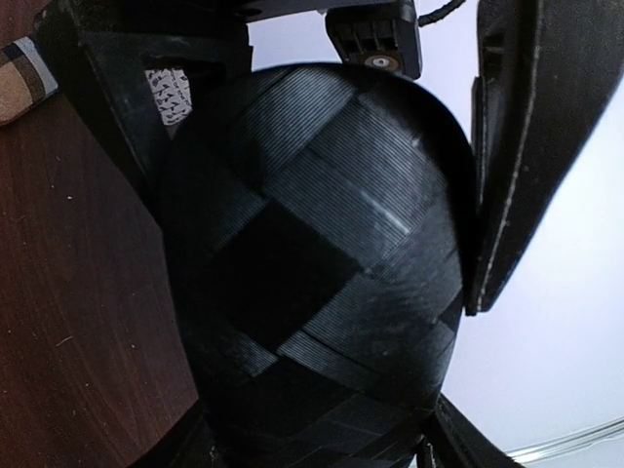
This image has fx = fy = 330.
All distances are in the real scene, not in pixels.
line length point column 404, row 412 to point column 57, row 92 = 37.0 centimetres
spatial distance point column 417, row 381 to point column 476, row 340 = 66.6 centimetres
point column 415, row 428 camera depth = 7.1 centimetres
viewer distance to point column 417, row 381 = 6.2 centimetres
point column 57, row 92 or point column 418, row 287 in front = point column 418, row 287
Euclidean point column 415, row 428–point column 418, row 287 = 4.4 centimetres
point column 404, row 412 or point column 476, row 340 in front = point column 404, row 412
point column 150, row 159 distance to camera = 6.4 centimetres
